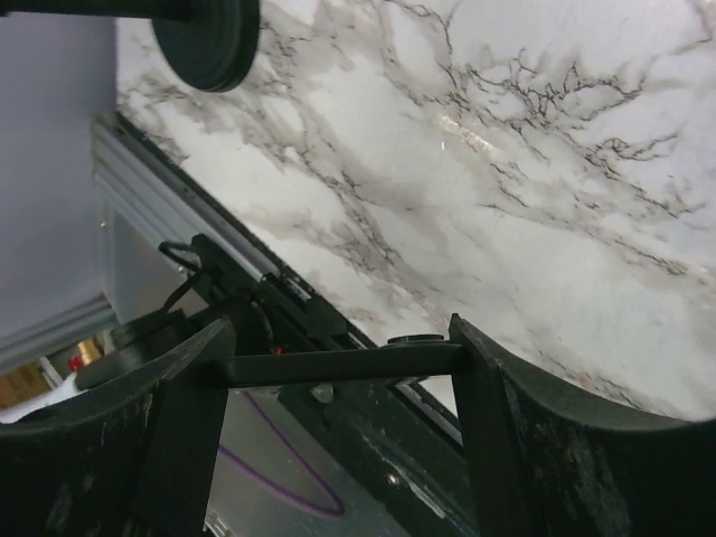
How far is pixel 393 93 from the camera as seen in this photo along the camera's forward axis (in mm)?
252

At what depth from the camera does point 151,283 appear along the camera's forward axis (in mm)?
534

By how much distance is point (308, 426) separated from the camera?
432mm

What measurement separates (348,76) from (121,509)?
0.821 ft

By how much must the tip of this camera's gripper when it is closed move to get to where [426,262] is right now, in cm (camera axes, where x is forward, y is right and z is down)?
(13.1, 4.8, -2.5)

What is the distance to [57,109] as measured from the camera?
0.44 m

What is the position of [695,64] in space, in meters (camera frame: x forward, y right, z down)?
(0.169, 0.130, -0.081)

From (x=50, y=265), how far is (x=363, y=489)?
0.47 meters

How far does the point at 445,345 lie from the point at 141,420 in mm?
71

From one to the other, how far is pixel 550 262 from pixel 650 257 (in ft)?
0.15

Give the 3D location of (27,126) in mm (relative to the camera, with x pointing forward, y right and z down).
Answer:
(431, -332, -143)

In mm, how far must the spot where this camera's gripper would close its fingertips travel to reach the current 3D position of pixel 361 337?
197

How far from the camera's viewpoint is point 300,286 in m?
0.37

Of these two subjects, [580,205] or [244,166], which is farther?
[244,166]

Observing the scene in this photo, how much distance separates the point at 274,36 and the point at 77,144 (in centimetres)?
32.4

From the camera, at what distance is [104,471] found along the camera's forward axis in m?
0.07

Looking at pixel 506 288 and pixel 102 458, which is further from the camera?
pixel 506 288

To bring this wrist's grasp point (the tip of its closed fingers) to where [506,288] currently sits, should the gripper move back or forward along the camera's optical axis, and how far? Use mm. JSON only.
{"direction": "forward", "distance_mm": 104}

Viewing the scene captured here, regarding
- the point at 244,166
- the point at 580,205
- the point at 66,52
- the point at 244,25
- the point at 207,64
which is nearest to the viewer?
the point at 580,205

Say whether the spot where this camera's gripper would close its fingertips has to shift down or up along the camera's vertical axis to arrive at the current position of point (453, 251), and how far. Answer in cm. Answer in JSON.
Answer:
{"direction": "up", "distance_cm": 3.2}

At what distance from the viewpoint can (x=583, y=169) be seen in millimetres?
207

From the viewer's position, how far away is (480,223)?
24.8cm

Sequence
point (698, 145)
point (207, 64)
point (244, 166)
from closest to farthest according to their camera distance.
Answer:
point (698, 145), point (207, 64), point (244, 166)

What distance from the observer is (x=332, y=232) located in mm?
321

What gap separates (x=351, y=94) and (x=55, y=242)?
464 mm

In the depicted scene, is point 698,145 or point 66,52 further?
point 66,52

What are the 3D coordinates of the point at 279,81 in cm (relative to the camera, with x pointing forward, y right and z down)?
(30.0, -5.6, -13.0)
